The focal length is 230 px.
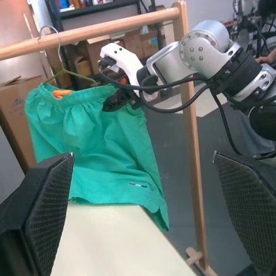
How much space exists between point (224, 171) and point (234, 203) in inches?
0.56

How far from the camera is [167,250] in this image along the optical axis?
32.7cm

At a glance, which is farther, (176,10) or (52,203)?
(176,10)

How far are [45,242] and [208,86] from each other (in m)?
0.31

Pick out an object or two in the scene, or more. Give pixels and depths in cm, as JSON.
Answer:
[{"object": "teal-green shorts", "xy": [97, 138], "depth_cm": 47.6}, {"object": "wooden rail", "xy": [11, 50], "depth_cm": 45.2}]

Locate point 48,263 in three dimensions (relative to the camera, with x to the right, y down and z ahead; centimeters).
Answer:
(-2.8, 4.0, 7.0)

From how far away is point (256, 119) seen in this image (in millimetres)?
334

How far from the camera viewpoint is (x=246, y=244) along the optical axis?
0.08 metres

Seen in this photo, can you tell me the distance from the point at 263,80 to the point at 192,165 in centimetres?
53.1

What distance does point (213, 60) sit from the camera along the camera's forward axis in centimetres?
29.8

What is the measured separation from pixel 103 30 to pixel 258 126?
376 millimetres

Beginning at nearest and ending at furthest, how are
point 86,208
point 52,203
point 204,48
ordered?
point 52,203 < point 204,48 < point 86,208

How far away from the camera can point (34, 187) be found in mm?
68

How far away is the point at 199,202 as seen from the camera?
87.4cm

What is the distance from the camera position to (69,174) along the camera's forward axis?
0.312 feet

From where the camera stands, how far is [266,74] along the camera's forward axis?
302mm

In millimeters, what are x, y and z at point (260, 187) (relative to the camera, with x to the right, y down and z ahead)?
(39, 16, 74)

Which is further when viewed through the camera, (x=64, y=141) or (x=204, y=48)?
(x=64, y=141)
